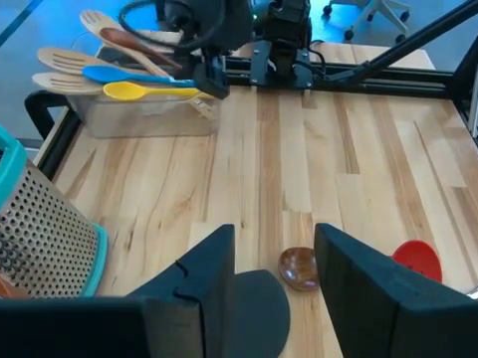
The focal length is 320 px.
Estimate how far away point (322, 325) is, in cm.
38.8
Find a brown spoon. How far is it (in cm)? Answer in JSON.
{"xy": [298, 264], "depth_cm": 40.5}
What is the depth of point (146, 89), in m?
0.508
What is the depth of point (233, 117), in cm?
60.2
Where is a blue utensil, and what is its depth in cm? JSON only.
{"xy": [103, 74], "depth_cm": 49.3}
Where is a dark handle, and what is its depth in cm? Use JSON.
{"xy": [43, 99], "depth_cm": 55.1}
